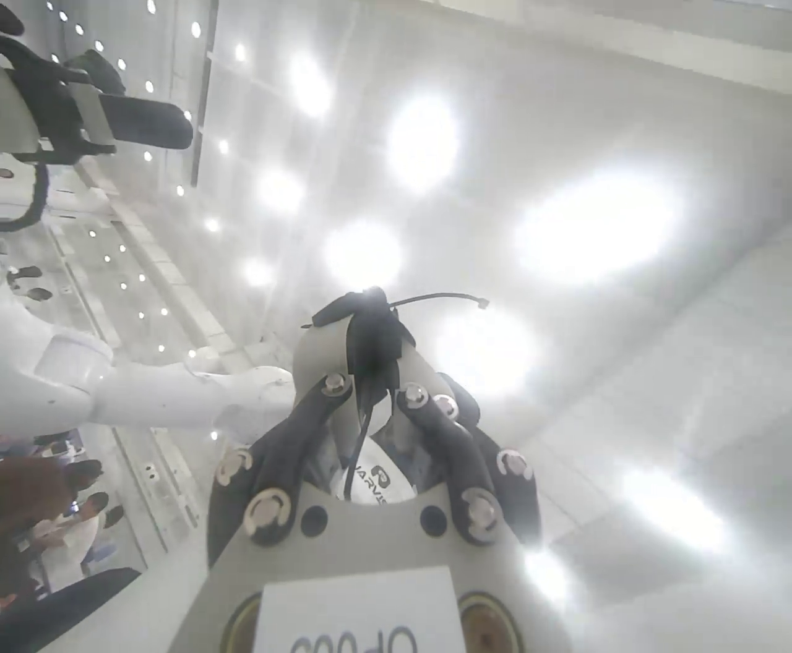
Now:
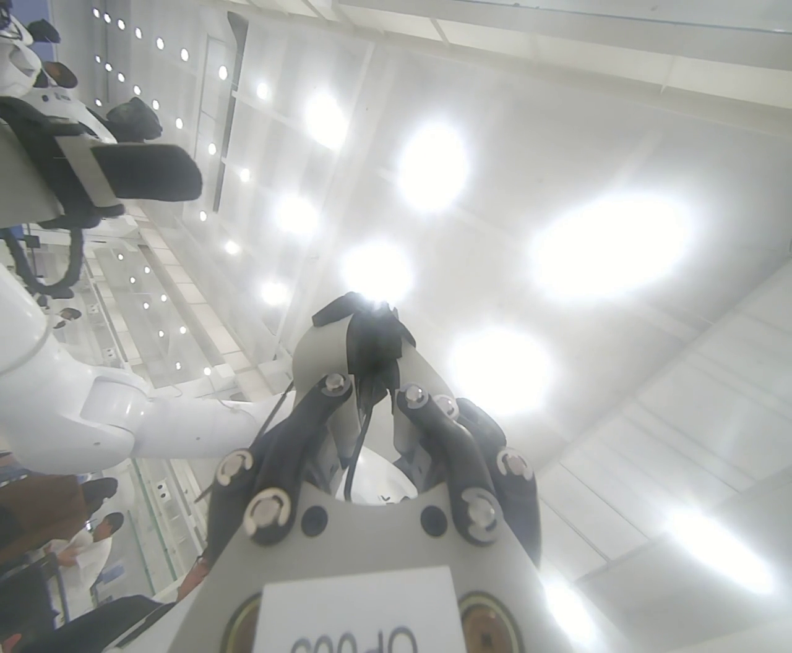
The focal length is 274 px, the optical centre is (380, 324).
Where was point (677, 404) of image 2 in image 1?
[650, 382]
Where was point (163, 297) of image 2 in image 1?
[141, 277]
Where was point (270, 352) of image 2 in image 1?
[256, 334]
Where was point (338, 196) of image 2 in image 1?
[324, 172]
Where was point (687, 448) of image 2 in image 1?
[655, 422]
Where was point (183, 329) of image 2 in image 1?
[164, 310]
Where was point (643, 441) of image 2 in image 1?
[616, 417]
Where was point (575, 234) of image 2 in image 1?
[562, 216]
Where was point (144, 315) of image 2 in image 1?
[122, 295]
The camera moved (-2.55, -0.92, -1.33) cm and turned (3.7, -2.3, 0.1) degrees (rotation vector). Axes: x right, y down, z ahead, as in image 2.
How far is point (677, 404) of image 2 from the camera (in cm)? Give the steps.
Same point in image 1: (650, 382)
Lens distortion: small
Corrected for the turn = (650, 382) rotated by (-3.7, 2.3, -0.1) degrees = (677, 403)
Shift in y = 403 - 404 = -1 px, too small to triangulate
Depth ≈ 346.1 cm
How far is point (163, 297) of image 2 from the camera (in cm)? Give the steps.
Same point in image 1: (141, 277)
Lens distortion: small
Corrected for the turn = (141, 277) rotated by (-3.7, 2.3, -0.1) degrees = (162, 297)
Shift in x = 162 - 163 = -1 px, too small to triangulate
Depth ≈ 620.2 cm
